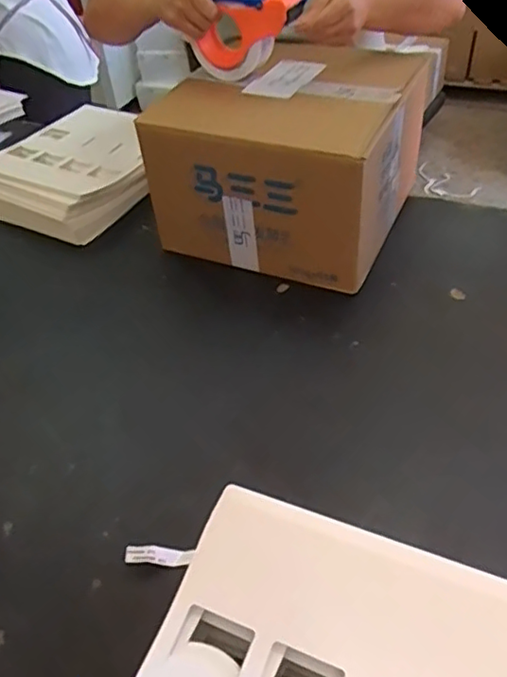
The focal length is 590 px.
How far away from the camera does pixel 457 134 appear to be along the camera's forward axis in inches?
101.90

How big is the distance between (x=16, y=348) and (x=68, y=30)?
0.964m

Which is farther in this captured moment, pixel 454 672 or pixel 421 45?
pixel 421 45

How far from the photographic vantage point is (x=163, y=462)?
637 mm

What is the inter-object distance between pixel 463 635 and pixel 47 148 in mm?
1024

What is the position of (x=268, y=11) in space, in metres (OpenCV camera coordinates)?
(0.019, -0.416, 0.756)

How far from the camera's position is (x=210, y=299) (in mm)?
820

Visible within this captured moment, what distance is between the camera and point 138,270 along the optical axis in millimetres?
884

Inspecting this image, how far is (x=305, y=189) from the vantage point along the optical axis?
29.13 inches

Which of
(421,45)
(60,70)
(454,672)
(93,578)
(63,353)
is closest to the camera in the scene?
(454,672)

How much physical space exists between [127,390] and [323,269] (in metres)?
0.309

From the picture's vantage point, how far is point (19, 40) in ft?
4.321

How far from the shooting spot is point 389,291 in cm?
81.0

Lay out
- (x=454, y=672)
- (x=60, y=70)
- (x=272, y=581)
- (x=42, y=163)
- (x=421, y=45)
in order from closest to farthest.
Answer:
(x=454, y=672), (x=272, y=581), (x=42, y=163), (x=60, y=70), (x=421, y=45)

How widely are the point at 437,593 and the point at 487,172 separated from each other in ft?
7.767

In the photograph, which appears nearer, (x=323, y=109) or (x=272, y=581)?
(x=272, y=581)

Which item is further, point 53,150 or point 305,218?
point 53,150

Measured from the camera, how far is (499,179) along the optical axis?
7.845 feet

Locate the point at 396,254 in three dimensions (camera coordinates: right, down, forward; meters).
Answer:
(0.213, -0.124, 0.878)

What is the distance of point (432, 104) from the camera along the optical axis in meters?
2.400

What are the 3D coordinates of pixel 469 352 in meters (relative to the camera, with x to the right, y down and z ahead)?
(0.269, 0.017, 0.732)

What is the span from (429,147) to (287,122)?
1938mm

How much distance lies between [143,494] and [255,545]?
0.684 feet
